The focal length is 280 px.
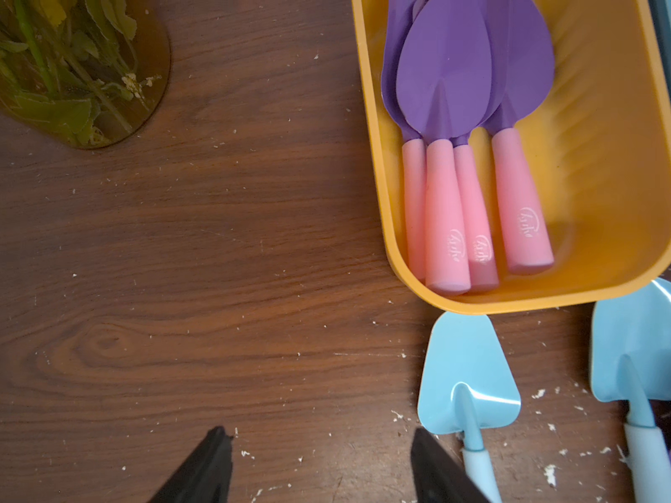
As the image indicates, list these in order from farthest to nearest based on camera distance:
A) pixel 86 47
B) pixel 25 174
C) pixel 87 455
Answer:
pixel 25 174, pixel 87 455, pixel 86 47

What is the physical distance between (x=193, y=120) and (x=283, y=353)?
207 mm

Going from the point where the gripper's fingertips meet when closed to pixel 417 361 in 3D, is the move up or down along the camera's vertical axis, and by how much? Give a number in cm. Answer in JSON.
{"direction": "down", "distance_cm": 2.7}

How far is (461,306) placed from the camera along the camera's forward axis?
0.168 metres

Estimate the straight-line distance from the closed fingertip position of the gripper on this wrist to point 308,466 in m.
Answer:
0.162

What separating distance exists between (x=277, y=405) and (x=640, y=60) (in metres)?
0.319

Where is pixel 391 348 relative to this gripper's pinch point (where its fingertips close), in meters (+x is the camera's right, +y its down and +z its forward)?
(0.050, 0.019, 0.133)

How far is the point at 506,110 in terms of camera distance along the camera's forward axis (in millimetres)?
223

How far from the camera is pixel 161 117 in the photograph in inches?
9.70

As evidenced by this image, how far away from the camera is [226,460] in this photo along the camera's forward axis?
0.083 metres

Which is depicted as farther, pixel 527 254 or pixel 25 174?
pixel 25 174

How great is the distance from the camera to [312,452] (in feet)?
0.709

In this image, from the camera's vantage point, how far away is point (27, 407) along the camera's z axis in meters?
0.217

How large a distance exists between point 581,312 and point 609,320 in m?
0.016

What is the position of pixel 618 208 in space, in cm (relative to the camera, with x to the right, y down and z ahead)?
(18.2, -2.5, 19.7)

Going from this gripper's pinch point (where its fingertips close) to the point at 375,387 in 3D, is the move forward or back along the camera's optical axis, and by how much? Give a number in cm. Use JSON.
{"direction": "forward", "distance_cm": 12.9}

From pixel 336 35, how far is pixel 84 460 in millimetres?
403

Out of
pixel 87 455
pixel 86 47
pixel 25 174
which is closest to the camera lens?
pixel 86 47

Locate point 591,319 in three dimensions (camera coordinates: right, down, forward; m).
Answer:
(0.196, 0.049, 0.229)

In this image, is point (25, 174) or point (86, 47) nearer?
point (86, 47)

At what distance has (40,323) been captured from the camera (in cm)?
22.6

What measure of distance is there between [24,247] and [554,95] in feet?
1.525

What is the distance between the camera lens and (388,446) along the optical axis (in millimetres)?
217

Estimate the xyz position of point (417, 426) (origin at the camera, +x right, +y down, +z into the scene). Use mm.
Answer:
(63, 128, 219)

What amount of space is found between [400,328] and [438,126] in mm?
146

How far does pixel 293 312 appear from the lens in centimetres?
22.8
